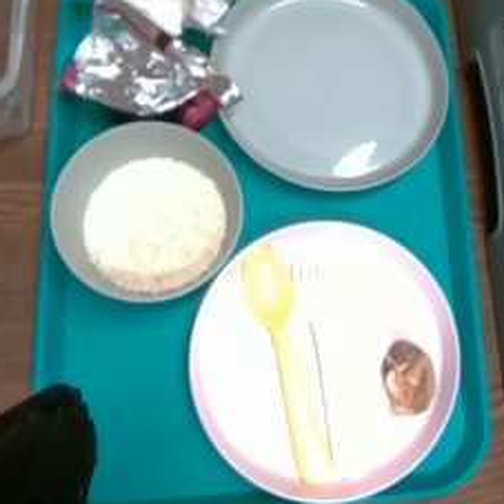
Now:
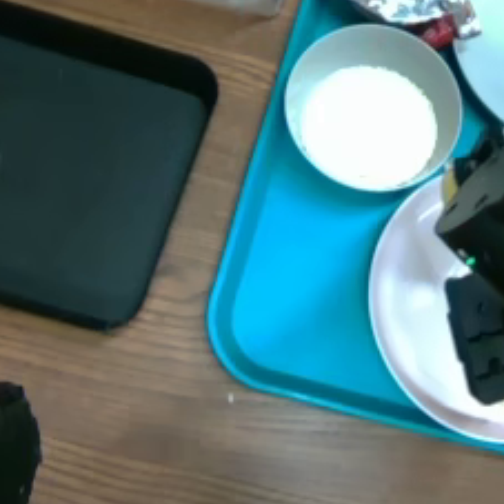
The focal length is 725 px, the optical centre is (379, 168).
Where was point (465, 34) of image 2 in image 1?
[227, 102]
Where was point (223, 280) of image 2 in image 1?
hidden
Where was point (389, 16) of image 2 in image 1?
[147, 101]
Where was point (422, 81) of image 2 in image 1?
[197, 161]
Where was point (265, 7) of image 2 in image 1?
[13, 126]
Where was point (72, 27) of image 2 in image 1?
out of view
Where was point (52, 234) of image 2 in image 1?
out of view
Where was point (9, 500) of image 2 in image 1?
on the gripper
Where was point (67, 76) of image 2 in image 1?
out of view
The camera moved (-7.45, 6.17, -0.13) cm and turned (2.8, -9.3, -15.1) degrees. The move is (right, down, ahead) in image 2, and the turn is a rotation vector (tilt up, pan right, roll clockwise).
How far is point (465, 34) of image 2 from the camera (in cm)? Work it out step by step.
Same point in image 1: (227, 102)
Lens distortion: small
Corrected for the turn = (227, 102) rotated by (-2.8, 9.3, 15.1) degrees = (363, 117)
Shift in x = 363 − 465 = -102 px
Pixels from centre = 363 − 379 = -16 px
Depth = (focal length × move right − pixels from centre × move ahead) ÷ shift = (725 × (-7.45) − (-16) × (-0.13)) ÷ (-102) = (-5401.25 − 2.08) ÷ (-102) = -5403.33 ÷ (-102) = 53.0 cm
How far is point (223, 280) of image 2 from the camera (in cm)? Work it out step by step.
Same point in image 1: hidden, so can't triangulate
Estimated depth ≈ 46.6 cm
